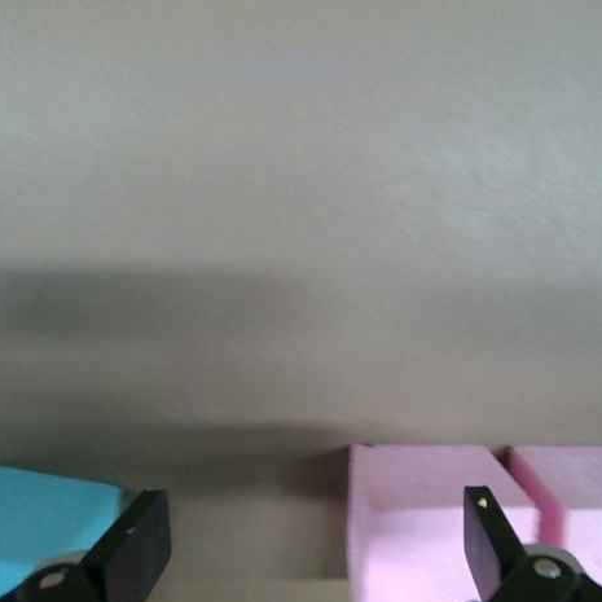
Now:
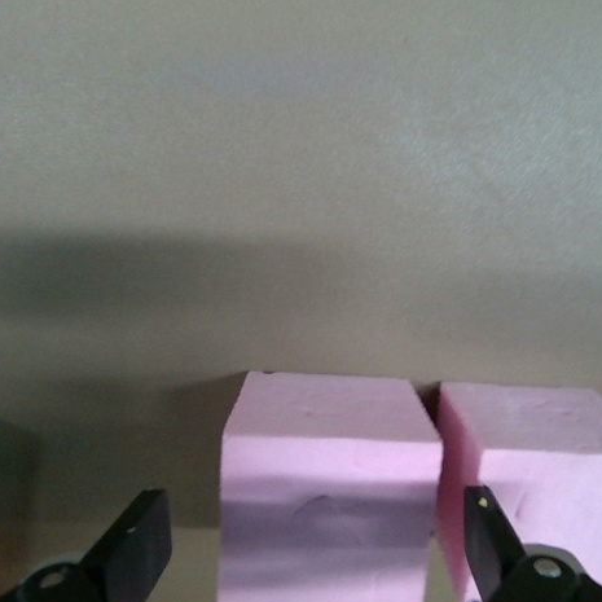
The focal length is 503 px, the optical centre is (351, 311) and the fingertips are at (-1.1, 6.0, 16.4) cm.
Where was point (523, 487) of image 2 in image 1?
out of view
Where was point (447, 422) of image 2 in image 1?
[531, 487]
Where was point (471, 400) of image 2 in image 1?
[542, 463]
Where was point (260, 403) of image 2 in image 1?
[379, 476]
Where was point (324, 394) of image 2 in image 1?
[425, 464]
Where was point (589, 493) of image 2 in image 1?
out of view
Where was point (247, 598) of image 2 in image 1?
out of view
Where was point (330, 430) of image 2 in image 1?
[448, 499]
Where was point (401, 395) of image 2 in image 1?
[486, 462]
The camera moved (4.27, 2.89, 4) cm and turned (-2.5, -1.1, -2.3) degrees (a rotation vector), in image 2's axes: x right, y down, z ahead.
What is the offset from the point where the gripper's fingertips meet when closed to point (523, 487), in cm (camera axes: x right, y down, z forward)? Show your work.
In image 1: out of view, so can't triangulate
Depth by eye ~ 14.7 cm
Right of the camera = (x - centre x) * depth / focal length = (523 - 351) * 14.7 / 503 = 5.0 cm
Down from the camera = (y - centre y) * depth / focal length = (487 - 311) * 14.7 / 503 = 5.1 cm
From the fingertips = (right, down, depth) - fingertips = (5.0, 5.1, 14.7) - (-1.1, 6.0, 16.4) = (6.1, -0.9, -1.7) cm
Between the fingers? no
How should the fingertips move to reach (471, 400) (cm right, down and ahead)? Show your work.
In image 1: (542, 463)
Lens distortion: small
Corrected for the turn = (542, 463) rotated by (2.5, 1.1, 2.3) degrees = (545, 448)
Parallax in x = 545 - 471 = 74 px
Pixels from centre = 545 - 351 = 194 px
Depth = (focal length * move right - pixels from centre * move ahead) / parallax = (503 * 4.27 - 194 * 4) / 74 = (2147.81 - 776) / 74 = 1371.81 / 74 = 18.5 cm
Right of the camera = (x - centre x) * depth / focal length = (471 - 351) * 18.5 / 503 = 4.4 cm
Down from the camera = (y - centre y) * depth / focal length = (400 - 311) * 18.5 / 503 = 3.3 cm
From the fingertips = (right, down, depth) - fingertips = (4.4, 3.3, 18.5) - (-1.1, 6.0, 16.4) = (5.5, -2.7, 2.1) cm
Between the fingers? no
